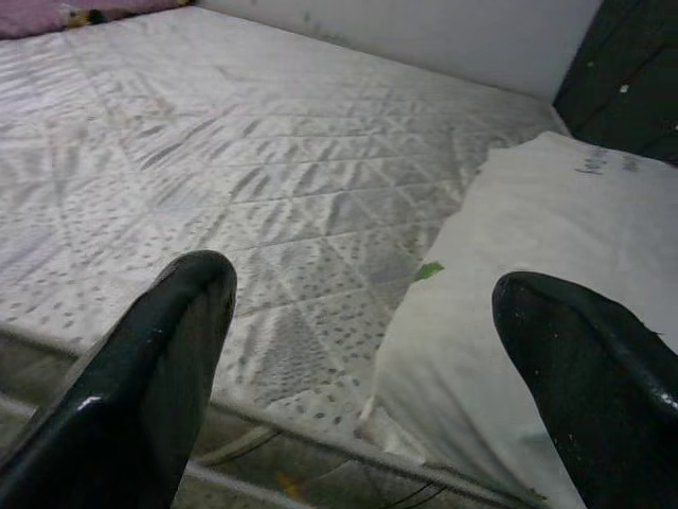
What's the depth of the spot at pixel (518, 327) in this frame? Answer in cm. From where the picture was taken, the spot at pixel (518, 327) is about 9.2 cm away.
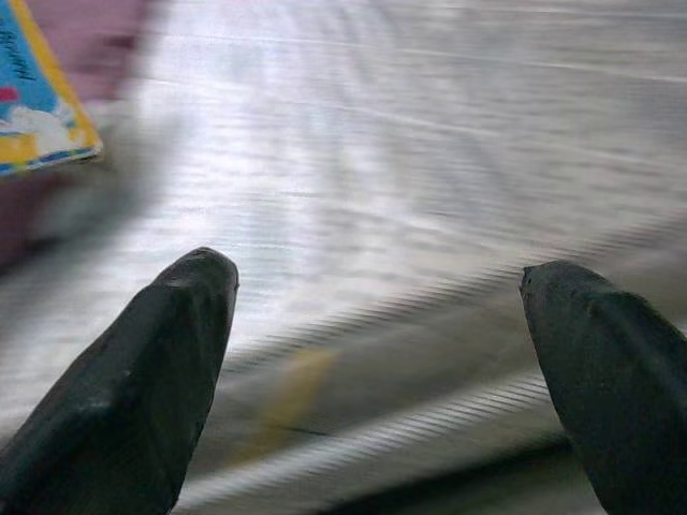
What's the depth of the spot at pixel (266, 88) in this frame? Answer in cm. From where the picture was taken, the spot at pixel (266, 88) is about 39.2 cm away.
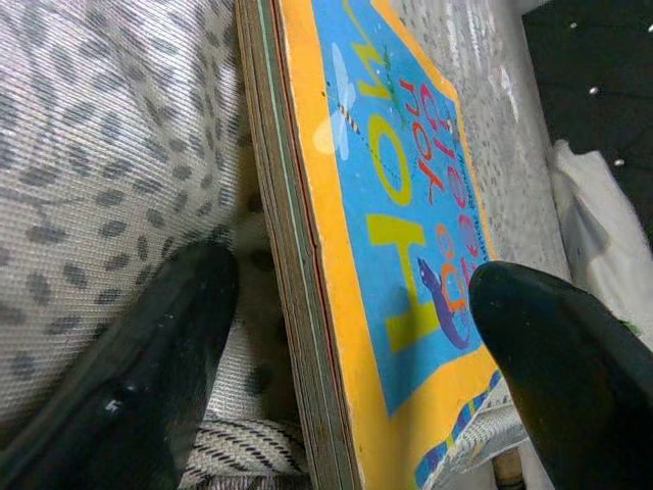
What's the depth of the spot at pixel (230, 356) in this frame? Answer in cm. From where the picture was taken, the spot at pixel (230, 356) is about 9.5 cm away.
